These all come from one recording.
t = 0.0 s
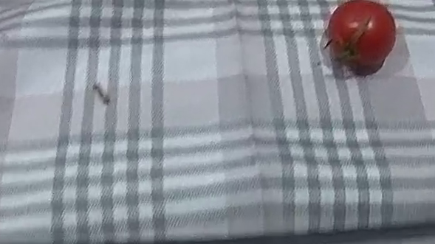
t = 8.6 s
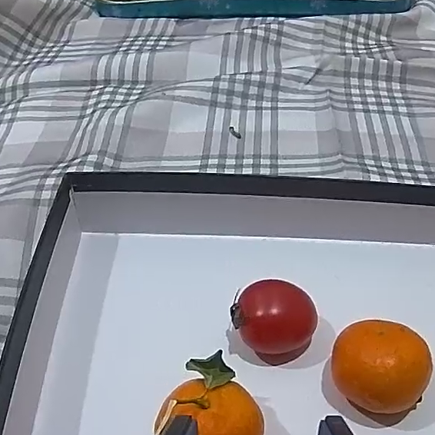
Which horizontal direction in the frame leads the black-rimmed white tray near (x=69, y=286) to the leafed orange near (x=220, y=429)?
right
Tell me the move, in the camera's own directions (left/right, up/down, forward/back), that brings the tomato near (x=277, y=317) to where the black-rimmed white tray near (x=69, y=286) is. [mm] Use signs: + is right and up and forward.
-106, +14, +39
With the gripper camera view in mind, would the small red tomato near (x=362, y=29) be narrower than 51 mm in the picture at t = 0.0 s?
Yes.
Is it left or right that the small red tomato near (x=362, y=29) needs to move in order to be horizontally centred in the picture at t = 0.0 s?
left
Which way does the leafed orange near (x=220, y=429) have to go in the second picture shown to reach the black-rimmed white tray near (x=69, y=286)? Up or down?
up
